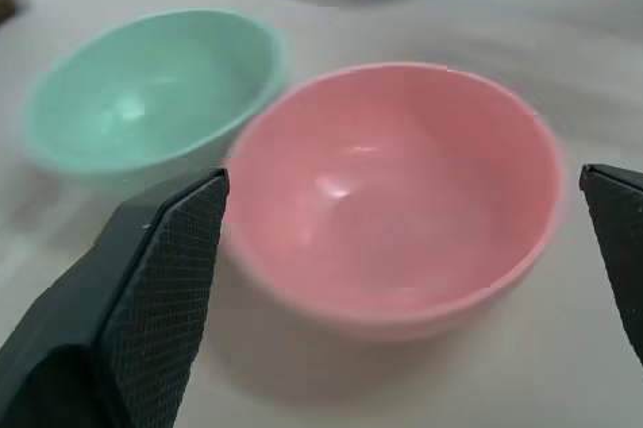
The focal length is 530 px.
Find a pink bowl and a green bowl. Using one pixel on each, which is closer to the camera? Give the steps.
Pink bowl: pixel (395, 197), depth ~ 26.1 cm
Green bowl: pixel (149, 103), depth ~ 34.4 cm
Compare the depths: 26.1 < 34.4
Closer to the camera: pink bowl
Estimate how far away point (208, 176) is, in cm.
9.5
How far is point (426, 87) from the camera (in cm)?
26.1
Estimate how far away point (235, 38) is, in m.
0.326
